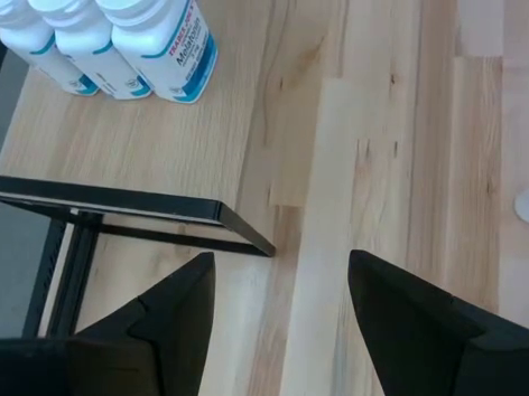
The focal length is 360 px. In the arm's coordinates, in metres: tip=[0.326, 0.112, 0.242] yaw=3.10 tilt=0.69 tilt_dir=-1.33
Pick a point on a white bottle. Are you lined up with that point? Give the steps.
White bottle: at (163, 39)
Where the gripper would land if it went straight down: (319, 304)
Gap right in the picture ≈ -0.066 m
Gap up in the picture ≈ 0.131 m
Picture right, in the arm's axes = (cos(yaw), sin(yaw)) = (cos(3.10), sin(3.10)) = (-0.999, 0.042)
Picture up, in the arm's axes = (-sin(yaw), cos(yaw)) = (-0.042, -0.999)
Move = gap right × picture right + gap up × picture up = -0.066 × (-0.999, 0.042) + 0.131 × (-0.042, -0.999) = (0.060, -0.134) m
New position = tip + move = (0.326, 0.112) + (0.060, -0.134) = (0.386, -0.022) m
Distance to move = √(0.060² + (-0.134)²) = 0.147 m
Lined up (within 0.02 m)? 0.147 ≥ 0.02, so no
